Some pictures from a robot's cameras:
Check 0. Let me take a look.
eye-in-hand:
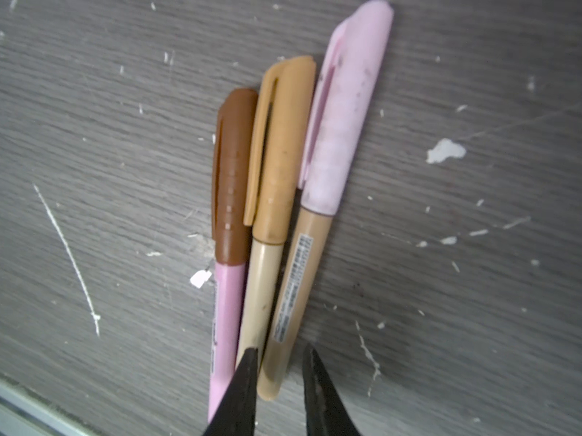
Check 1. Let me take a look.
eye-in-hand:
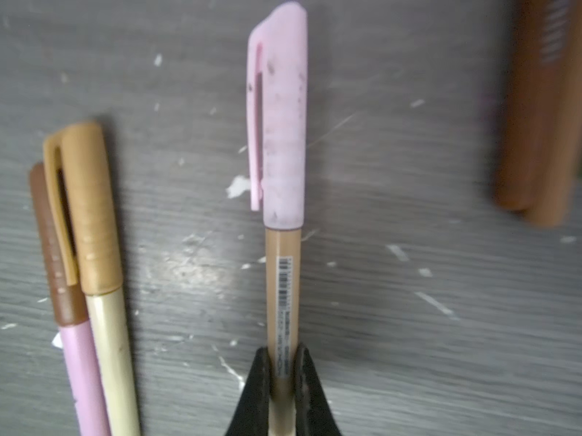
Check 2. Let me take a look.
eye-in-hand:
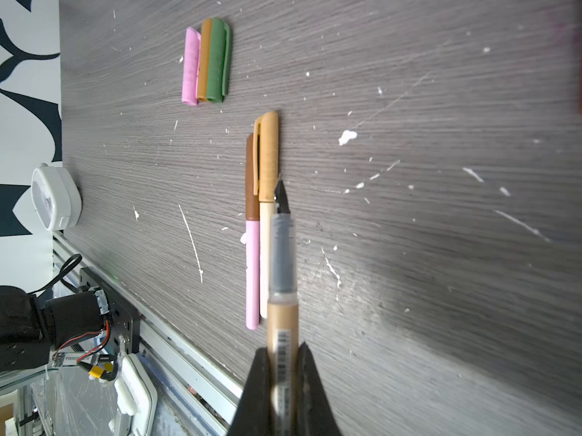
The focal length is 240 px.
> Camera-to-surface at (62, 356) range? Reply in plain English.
The surface at (62, 356) sits about 0.307 metres away.
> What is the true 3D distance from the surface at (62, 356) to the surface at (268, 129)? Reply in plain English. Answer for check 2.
About 0.390 metres, straight-line.
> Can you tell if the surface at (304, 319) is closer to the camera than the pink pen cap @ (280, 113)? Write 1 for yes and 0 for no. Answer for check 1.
0
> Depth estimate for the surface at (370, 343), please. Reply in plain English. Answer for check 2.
About 0.144 metres.
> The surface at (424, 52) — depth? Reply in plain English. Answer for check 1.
That's 0.083 metres.
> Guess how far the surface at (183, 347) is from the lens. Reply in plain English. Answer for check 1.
Its depth is about 0.106 metres.
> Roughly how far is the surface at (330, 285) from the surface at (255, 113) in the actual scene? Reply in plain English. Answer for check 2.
I'd say 0.129 metres.
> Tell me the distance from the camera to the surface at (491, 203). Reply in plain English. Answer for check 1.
The camera is 0.092 metres from the surface at (491, 203).
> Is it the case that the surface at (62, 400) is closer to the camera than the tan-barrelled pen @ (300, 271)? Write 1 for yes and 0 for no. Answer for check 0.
0
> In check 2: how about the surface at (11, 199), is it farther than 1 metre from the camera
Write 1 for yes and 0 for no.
0
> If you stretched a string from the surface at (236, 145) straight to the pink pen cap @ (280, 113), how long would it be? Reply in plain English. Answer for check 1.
Somewhere around 0.026 metres.
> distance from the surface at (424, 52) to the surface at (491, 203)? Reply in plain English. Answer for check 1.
They're about 0.056 metres apart.
